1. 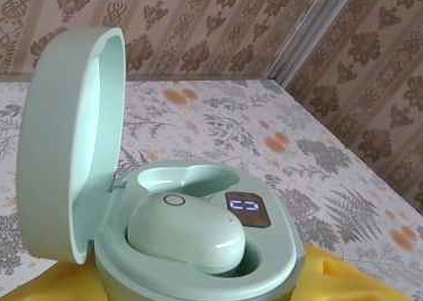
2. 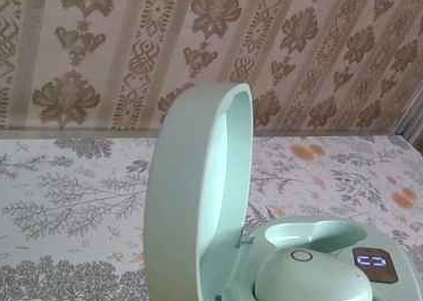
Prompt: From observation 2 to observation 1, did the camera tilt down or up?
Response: down

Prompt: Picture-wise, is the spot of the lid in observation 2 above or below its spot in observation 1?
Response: below

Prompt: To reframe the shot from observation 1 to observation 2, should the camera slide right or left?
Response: left

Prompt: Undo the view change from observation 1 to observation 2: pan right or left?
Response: right

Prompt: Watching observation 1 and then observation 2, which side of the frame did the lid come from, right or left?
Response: left

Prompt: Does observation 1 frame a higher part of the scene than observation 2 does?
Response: no

